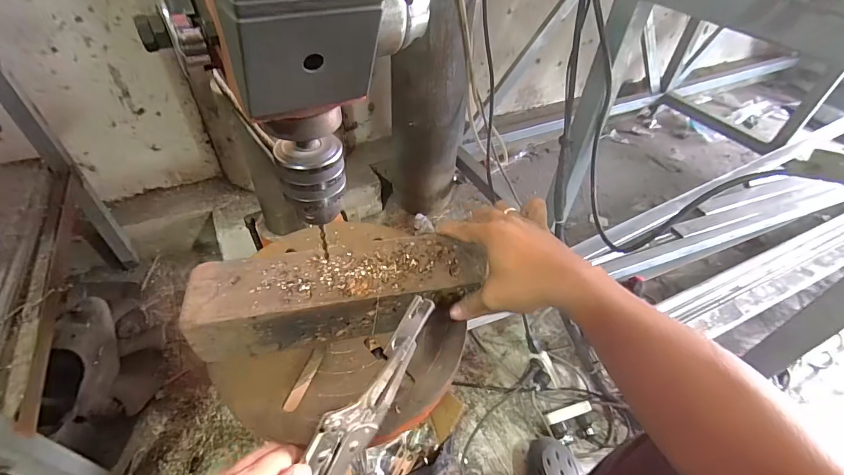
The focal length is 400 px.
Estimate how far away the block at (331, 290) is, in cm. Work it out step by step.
Edge pixels: (179, 317), (486, 268)
True size ≈ 35.8 cm
Size in pixels = √((486 − 179)² + (317 − 268)²) = 311 px
Distance from the camera = focal length × true size / size in pixels = 400 × 35.8 / 311 = 46.0 cm
